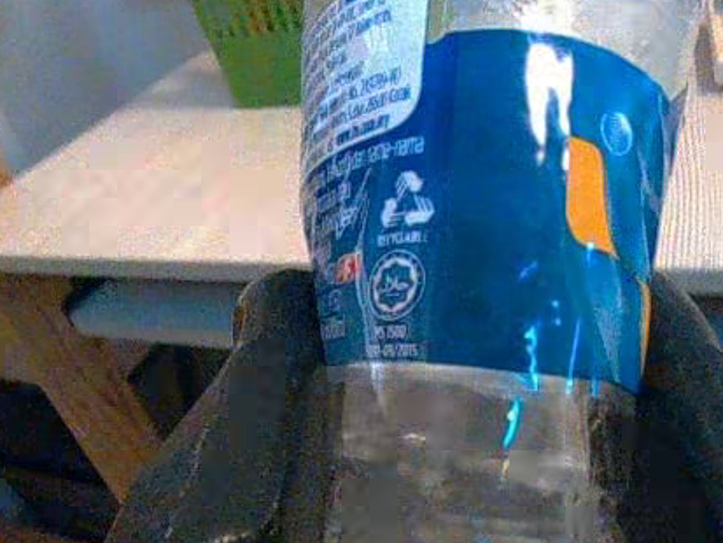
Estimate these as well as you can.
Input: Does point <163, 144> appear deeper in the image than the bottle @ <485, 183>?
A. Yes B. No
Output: A
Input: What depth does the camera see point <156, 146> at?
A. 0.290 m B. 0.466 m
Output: B
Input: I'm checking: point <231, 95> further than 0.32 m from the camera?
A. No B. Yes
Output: B
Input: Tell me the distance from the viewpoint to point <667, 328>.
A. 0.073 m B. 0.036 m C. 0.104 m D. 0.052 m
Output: A
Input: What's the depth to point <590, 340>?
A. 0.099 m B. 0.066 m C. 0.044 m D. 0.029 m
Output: B
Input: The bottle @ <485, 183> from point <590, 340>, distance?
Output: 0.018 m
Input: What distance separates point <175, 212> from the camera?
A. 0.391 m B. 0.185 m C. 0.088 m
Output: A
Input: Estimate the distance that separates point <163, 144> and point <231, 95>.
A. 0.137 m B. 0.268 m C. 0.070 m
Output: C
